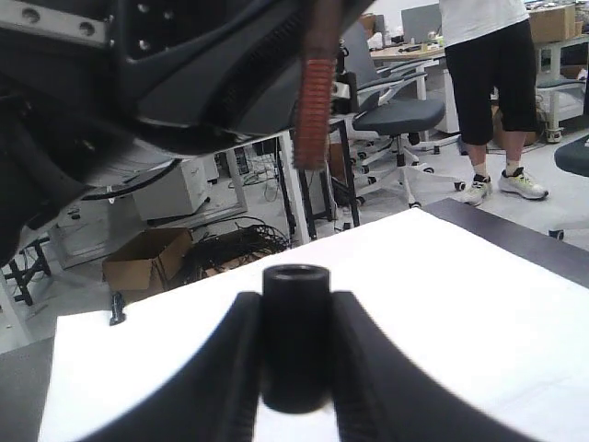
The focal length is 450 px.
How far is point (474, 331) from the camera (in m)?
0.482
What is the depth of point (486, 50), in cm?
205.2
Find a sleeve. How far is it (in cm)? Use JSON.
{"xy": [296, 342], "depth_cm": 10.5}
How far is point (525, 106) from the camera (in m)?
2.157
